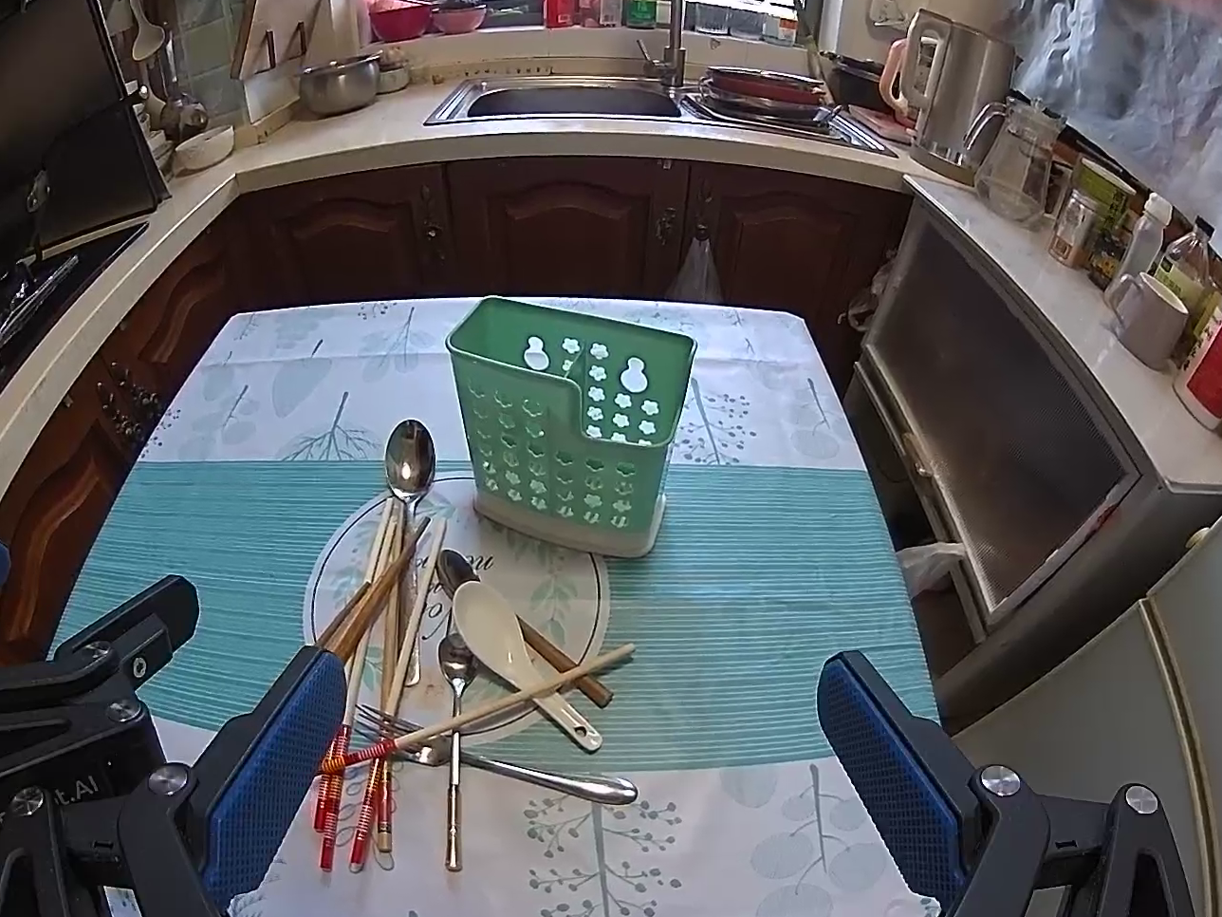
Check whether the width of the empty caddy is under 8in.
yes

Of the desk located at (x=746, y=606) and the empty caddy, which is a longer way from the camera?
desk

